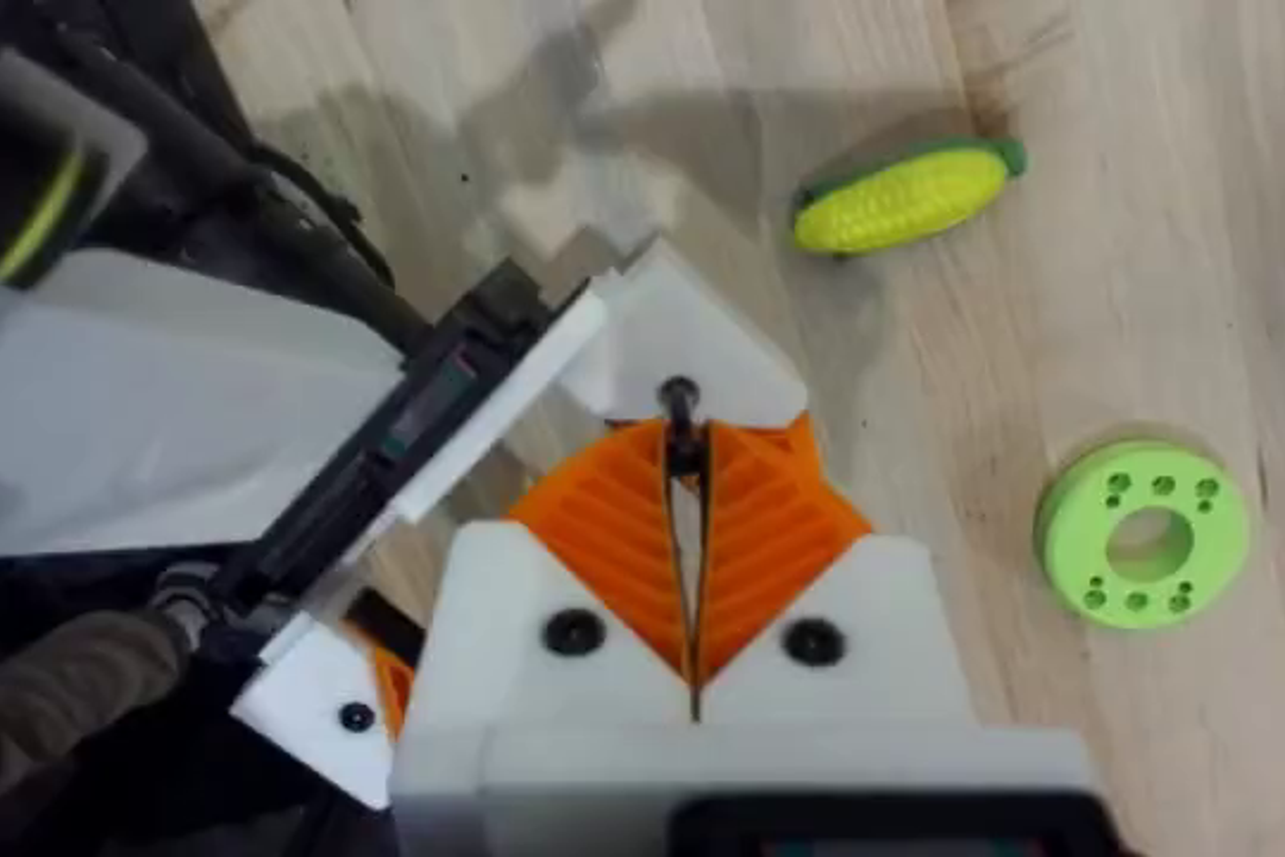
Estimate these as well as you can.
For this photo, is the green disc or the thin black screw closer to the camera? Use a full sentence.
Of the green disc and the thin black screw, the shallower in depth is the thin black screw.
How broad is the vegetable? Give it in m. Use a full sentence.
The estimated width of the vegetable is 0.032 m.
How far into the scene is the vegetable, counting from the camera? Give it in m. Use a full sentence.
By my estimate, the vegetable is 0.340 m from the camera.
